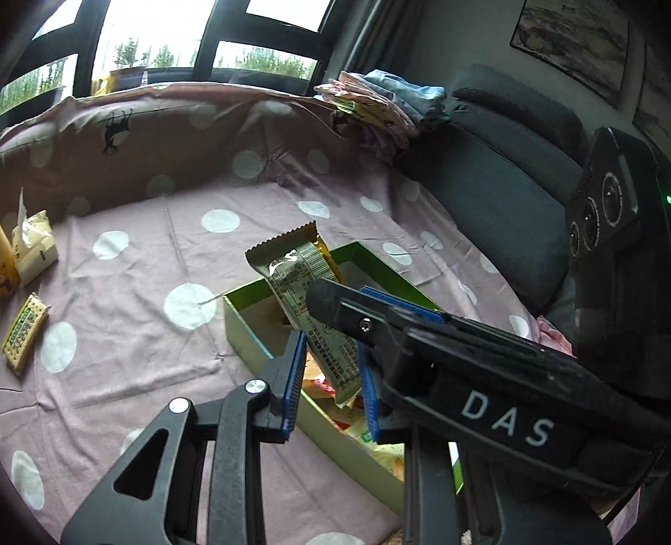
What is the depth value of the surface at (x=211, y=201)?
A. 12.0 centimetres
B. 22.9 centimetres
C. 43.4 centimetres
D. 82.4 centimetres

C.

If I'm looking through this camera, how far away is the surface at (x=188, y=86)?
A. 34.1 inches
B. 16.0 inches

B.

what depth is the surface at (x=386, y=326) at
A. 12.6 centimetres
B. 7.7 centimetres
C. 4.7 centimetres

B.

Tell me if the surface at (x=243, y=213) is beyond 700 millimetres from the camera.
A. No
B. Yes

A.

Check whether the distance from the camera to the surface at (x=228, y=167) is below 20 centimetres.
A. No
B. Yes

A.

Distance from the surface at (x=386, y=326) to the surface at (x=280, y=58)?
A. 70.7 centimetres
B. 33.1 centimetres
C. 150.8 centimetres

C.

